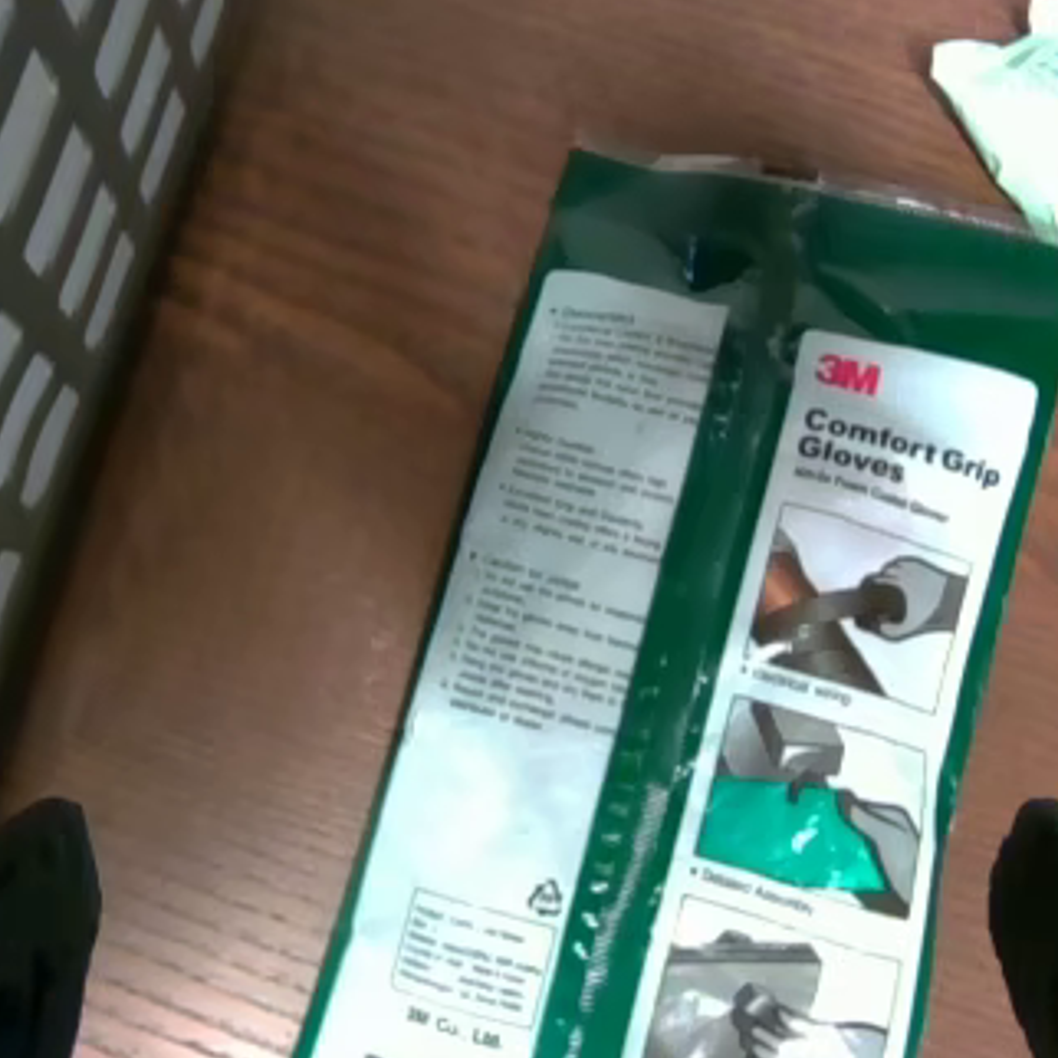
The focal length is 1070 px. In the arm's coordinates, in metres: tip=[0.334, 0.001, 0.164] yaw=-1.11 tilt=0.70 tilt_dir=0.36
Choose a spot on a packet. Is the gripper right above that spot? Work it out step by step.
Packet: pixel (648, 869)
Going straight down, the gripper lands at: (475, 790)
Offset right in the image ≈ 0.039 m
Offset up in the image ≈ -0.017 m
Image right, in the arm's axes = (cos(yaw), sin(yaw)) = (cos(-1.11), sin(-1.11)) = (0.445, -0.896)
Image up, in the arm's axes = (-sin(yaw), cos(yaw)) = (0.896, 0.445)
Move = offset right × image right + offset up × image up = 0.039 × (0.445, -0.896) + (-0.017) × (0.896, 0.445) = (0.002, -0.043) m
Goal = tip + move = (0.334, 0.001) + (0.002, -0.043) = (0.336, -0.042) m
Distance to move = √(0.002² + (-0.043)²) = 0.043 m
Lined up (within 0.02 m)? 0.043 ≥ 0.02, so no
